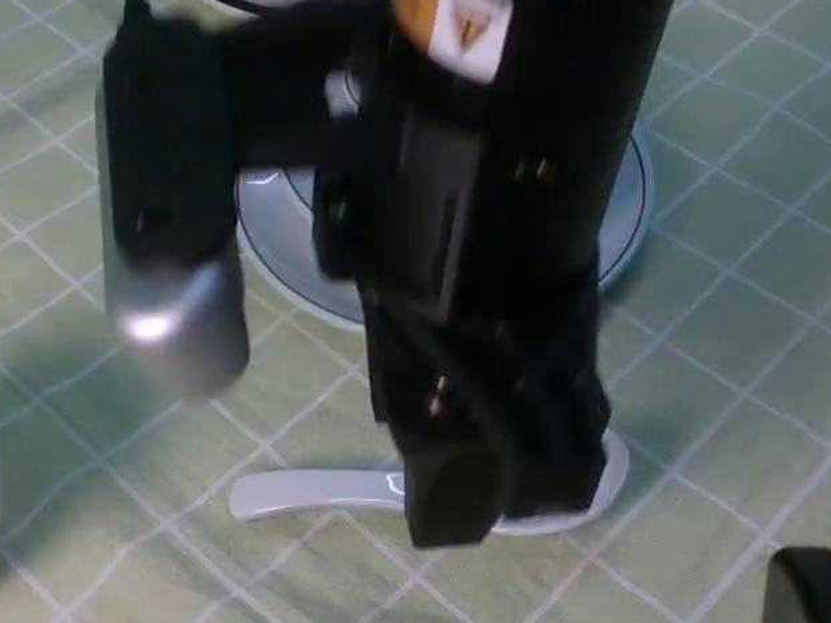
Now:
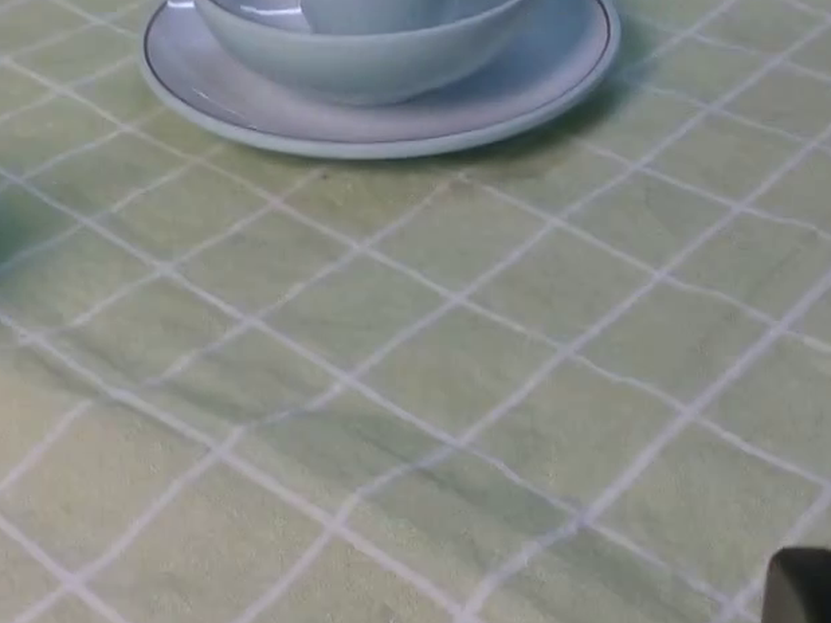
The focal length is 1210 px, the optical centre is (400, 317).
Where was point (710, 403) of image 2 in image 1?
[702, 619]
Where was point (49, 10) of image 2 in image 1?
hidden
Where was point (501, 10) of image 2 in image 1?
hidden
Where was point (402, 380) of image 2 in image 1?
[459, 581]
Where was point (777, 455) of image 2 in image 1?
out of view
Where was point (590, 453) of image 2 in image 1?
out of view
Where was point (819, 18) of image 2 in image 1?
out of view
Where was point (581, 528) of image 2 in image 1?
out of view
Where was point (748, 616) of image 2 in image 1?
out of view
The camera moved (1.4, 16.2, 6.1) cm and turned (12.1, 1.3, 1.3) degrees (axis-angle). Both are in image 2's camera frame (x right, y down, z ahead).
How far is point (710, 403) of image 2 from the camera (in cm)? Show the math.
Same point in image 1: (702, 619)
Lens distortion: small
Corrected for the turn = (702, 619) rotated by (-12.1, -1.3, -1.3) degrees = (706, 900)
Disparity in y = 900 - 403 = 497 px
Pixels from centre = 900 - 317 = 583 px
Depth = (focal length * move down - pixels from centre * move ahead) / disparity = (1210 * 16.2 - 583 * 6.1) / 497 = (19602 - 3556.3) / 497 = 16045.7 / 497 = 32.3 cm
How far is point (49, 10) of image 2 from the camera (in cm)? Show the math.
Same point in image 1: hidden, so can't triangulate
Depth by eye ≈ 52.4 cm
